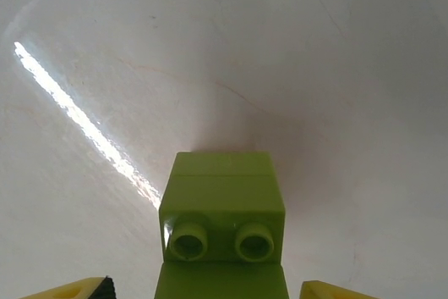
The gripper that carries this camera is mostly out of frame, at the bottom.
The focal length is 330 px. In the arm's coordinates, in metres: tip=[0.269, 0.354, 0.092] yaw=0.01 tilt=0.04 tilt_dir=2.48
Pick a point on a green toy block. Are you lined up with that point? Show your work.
Green toy block: at (221, 258)
Where the gripper would land: (206, 292)
Offset right in the picture ≈ 0.004 m
Offset up in the picture ≈ 0.010 m
Picture right, in the arm's axes = (cos(yaw), sin(yaw)) = (cos(0.01), sin(0.01)) = (1.000, 0.010)
Picture up, in the arm's axes = (-sin(yaw), cos(yaw)) = (-0.010, 1.000)
Move = offset right · picture right + offset up · picture up = 0.004 · (1.000, 0.010) + 0.010 · (-0.010, 1.000) = (0.004, 0.010) m
New position = tip + move = (0.269, 0.354) + (0.004, 0.010) = (0.273, 0.364) m
Distance to move = √(0.004² + 0.010²) = 0.011 m
Lined up (within 0.02 m)? 0.011 < 0.02, so yes
